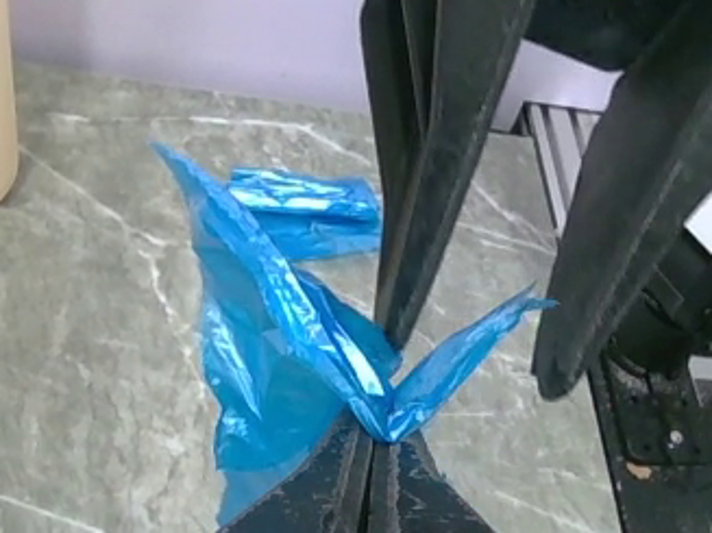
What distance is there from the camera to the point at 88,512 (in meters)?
0.49

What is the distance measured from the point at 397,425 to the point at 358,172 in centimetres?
60.9

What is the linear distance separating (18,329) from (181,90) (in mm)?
276

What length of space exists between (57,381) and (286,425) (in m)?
0.44

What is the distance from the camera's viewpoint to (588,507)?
555 mm

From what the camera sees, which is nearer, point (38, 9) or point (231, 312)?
point (231, 312)

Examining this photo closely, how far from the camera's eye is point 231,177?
668mm

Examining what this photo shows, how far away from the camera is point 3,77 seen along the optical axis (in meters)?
0.56

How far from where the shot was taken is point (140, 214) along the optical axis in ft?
2.14

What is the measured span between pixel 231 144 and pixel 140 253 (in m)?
0.14

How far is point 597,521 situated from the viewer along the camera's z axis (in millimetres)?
551

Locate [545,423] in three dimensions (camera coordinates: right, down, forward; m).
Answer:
(0.135, 0.112, 0.595)

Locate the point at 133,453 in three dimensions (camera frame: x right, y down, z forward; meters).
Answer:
(-0.135, 0.115, 0.524)

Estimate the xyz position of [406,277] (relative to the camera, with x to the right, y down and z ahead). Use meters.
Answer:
(0.009, 0.002, 0.148)

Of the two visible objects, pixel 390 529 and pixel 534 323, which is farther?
pixel 534 323

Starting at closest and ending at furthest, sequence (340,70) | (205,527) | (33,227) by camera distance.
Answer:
(205,527), (33,227), (340,70)

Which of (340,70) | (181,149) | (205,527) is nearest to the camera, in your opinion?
(205,527)

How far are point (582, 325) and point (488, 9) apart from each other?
0.06 m

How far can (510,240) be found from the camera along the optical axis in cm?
71.1

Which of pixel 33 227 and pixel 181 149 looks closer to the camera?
pixel 33 227

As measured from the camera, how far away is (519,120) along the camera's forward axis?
0.84 metres

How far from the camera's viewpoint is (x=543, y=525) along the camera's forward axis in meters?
0.54

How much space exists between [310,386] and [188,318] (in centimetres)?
47.1
